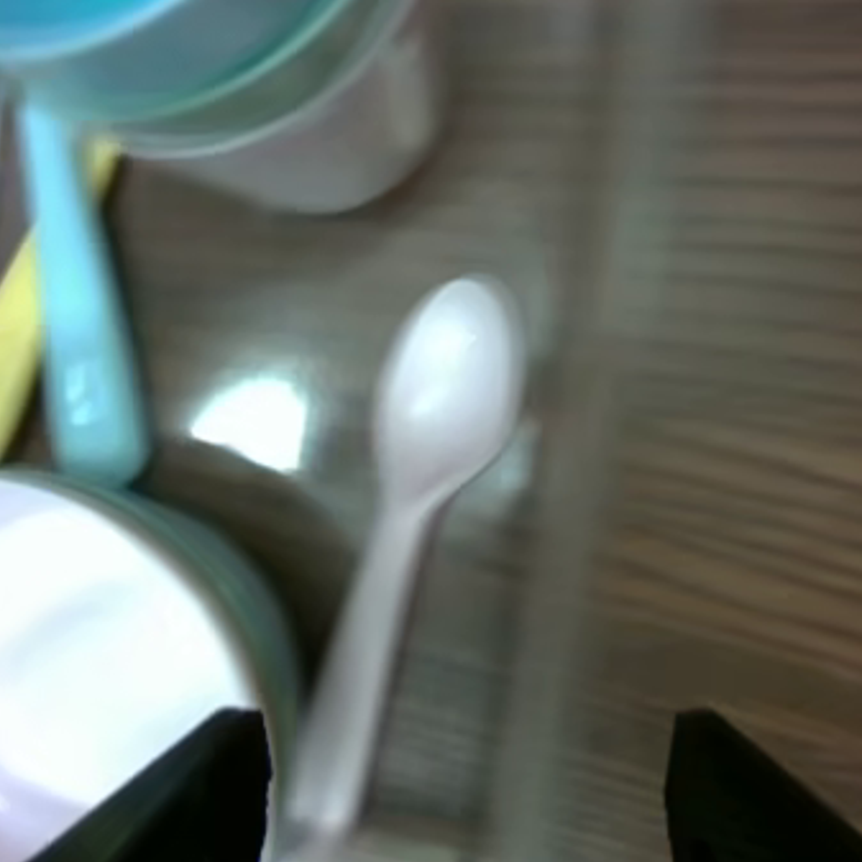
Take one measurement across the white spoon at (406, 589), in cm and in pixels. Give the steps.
Physical span: about 15.3 cm
Edges: (352, 831), (476, 276)
Span in the image = sqrt((476 - 352)^2 + (831 - 276)^2) = 569 px
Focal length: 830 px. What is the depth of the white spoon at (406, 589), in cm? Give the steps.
Depth = focal length * physical span / span in the image = 830 * 15.3 / 569 = 22.3 cm
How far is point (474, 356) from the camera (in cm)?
21.5
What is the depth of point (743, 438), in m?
0.21
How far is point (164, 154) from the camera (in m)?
0.14
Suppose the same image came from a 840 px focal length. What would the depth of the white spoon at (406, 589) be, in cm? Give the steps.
Depth = focal length * physical span / span in the image = 840 * 15.3 / 569 = 22.6 cm
